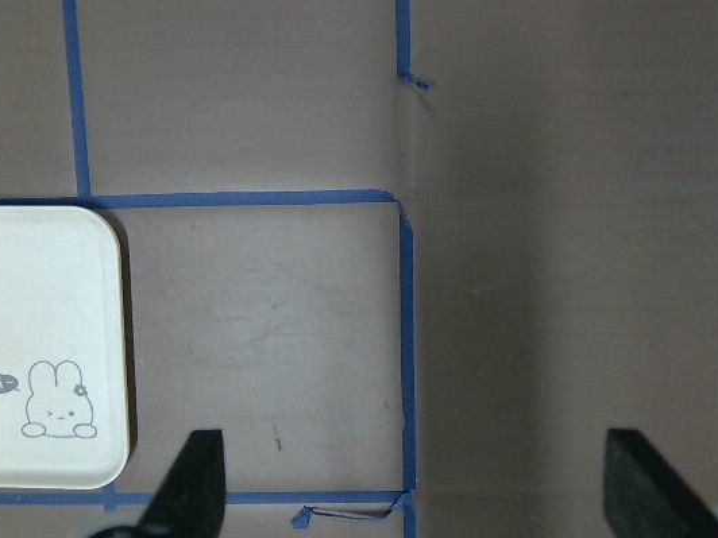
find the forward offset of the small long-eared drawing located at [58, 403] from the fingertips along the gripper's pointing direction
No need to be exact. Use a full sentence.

The forward distance from the fingertips along the gripper's axis to the small long-eared drawing located at [58, 403] is 31 centimeters.

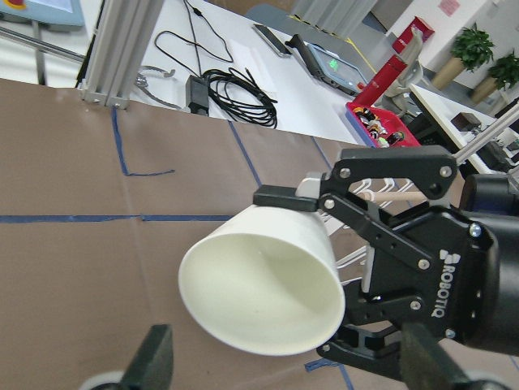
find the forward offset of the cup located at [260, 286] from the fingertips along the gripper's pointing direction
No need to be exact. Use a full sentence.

The forward distance from the fingertips along the gripper's axis to the cup located at [260, 286] is 10 centimeters.

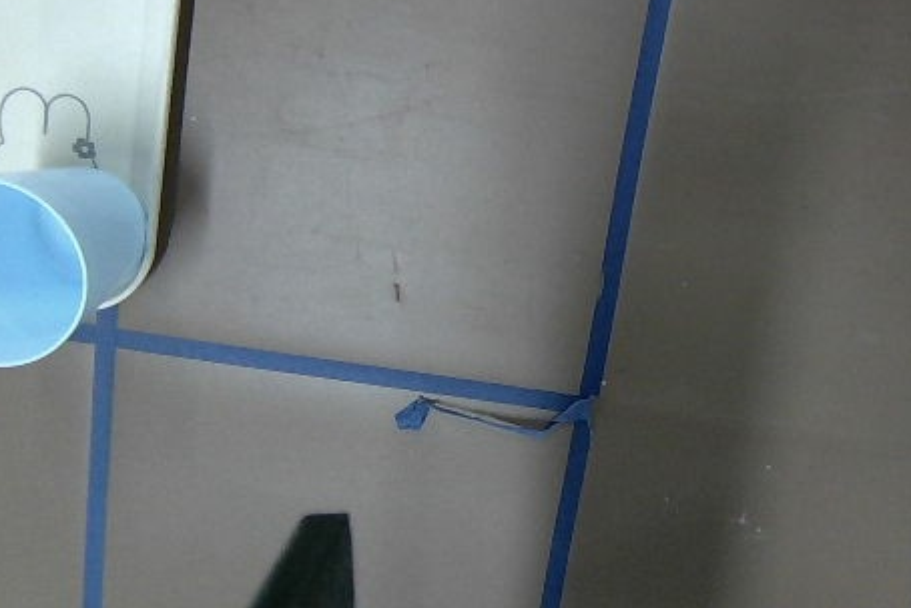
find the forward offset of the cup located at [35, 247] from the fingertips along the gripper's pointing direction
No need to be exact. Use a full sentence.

The forward distance from the fingertips along the gripper's axis to the cup located at [35, 247] is 27 centimeters.

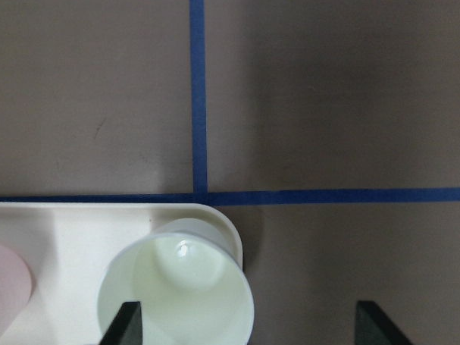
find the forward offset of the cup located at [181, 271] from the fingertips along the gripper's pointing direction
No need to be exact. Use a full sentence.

The forward distance from the fingertips along the gripper's axis to the cup located at [181, 271] is 7 centimeters.

